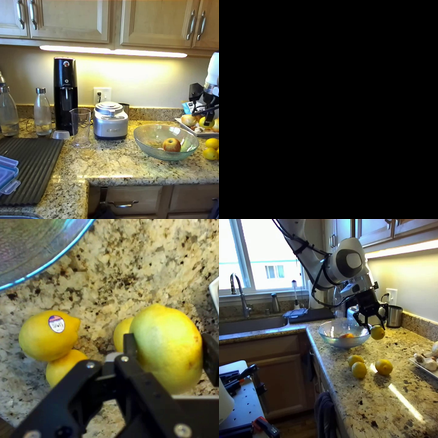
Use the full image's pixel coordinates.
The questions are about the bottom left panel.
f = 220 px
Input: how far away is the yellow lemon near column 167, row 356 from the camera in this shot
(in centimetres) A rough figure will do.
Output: 15 centimetres
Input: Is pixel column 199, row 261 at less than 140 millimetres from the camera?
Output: no
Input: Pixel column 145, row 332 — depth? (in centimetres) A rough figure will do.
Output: 16 centimetres
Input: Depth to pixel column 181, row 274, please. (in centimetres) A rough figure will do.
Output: 32 centimetres
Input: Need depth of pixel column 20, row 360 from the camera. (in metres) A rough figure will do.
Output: 0.31 metres
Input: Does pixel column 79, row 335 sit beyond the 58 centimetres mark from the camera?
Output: no
